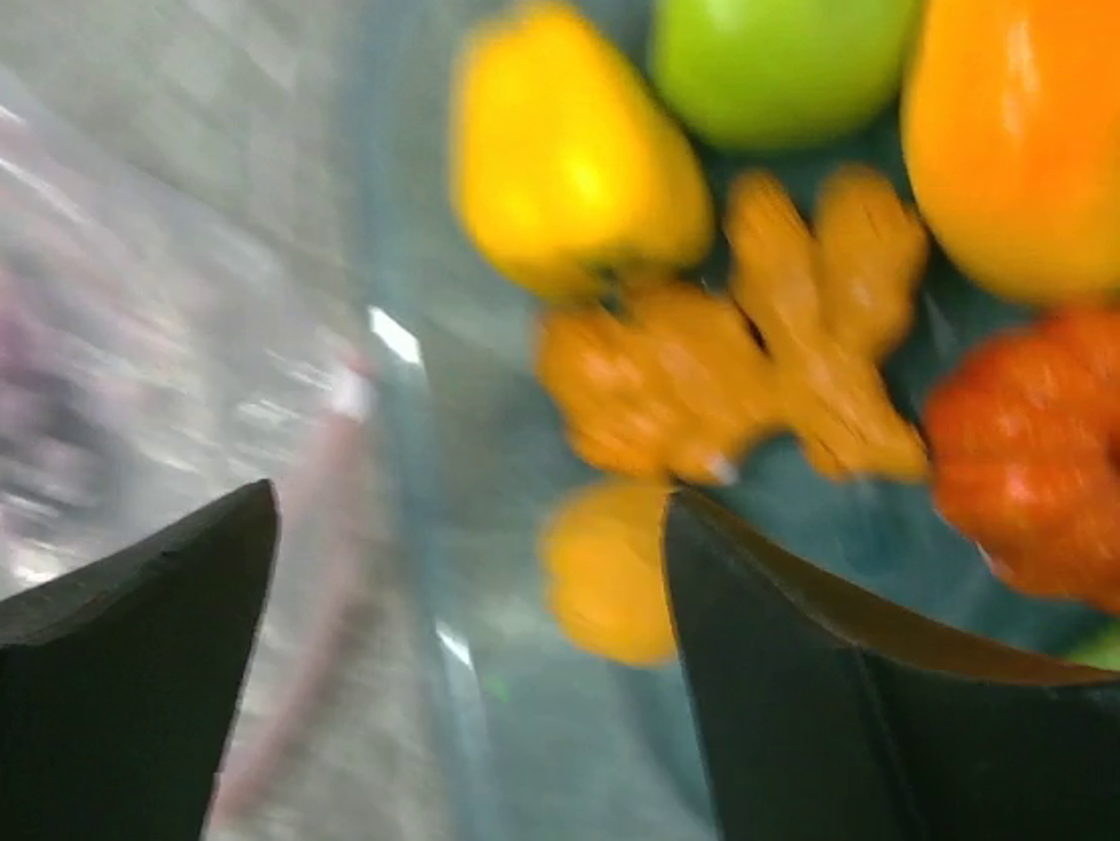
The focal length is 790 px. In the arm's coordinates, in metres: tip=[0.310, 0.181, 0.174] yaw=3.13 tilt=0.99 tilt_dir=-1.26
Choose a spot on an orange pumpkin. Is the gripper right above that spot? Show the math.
Orange pumpkin: at (1024, 421)
Where the gripper would land: (645, 479)
Offset right in the image ≈ 0.103 m
Offset up in the image ≈ 0.016 m
Image right, in the arm's axes = (cos(yaw), sin(yaw)) = (cos(3.13), sin(3.13)) = (-1.000, 0.012)
Image up, in the arm's axes = (-sin(yaw), cos(yaw)) = (-0.012, -1.000)
Move = offset right × image right + offset up × image up = 0.103 × (-1.000, 0.012) + 0.016 × (-0.012, -1.000) = (-0.103, -0.015) m
Goal = tip + move = (0.310, 0.181) + (-0.103, -0.015) = (0.207, 0.166) m
Distance to move = √((-0.103)² + (-0.015)²) = 0.104 m
Lined up (within 0.02 m)? 0.104 ≥ 0.02, so no
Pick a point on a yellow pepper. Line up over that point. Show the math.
Yellow pepper: at (578, 182)
Where the gripper would land: (645, 479)
Offset right in the image ≈ -0.008 m
Offset up in the image ≈ 0.088 m
Image right, in the arm's axes = (cos(yaw), sin(yaw)) = (cos(3.13), sin(3.13)) = (-1.000, 0.012)
Image up, in the arm's axes = (-sin(yaw), cos(yaw)) = (-0.012, -1.000)
Move = offset right × image right + offset up × image up = -0.008 × (-1.000, 0.012) + 0.088 × (-0.012, -1.000) = (0.007, -0.088) m
Goal = tip + move = (0.310, 0.181) + (0.007, -0.088) = (0.317, 0.093) m
Distance to move = √(0.007² + (-0.088)²) = 0.088 m
Lined up already (within 0.02 m)? 0.088 ≥ 0.02, so no
